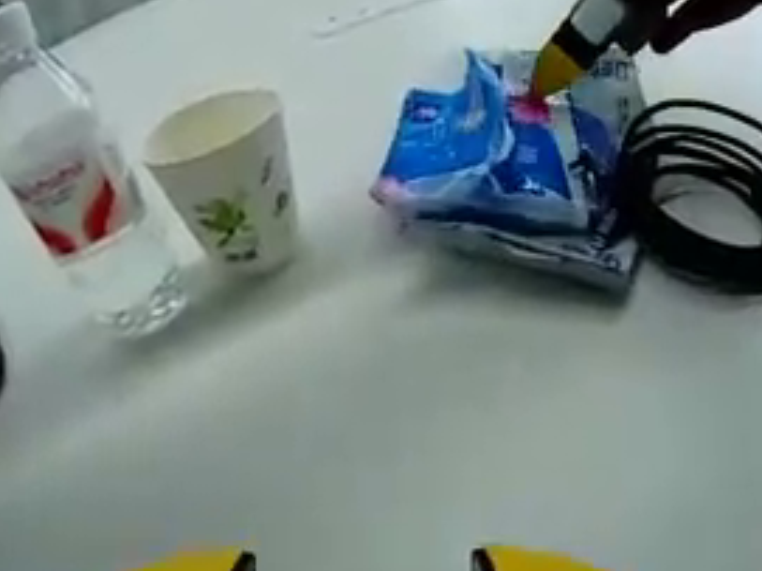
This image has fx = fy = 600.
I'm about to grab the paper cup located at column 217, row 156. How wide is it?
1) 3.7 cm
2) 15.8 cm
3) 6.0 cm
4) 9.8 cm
3)
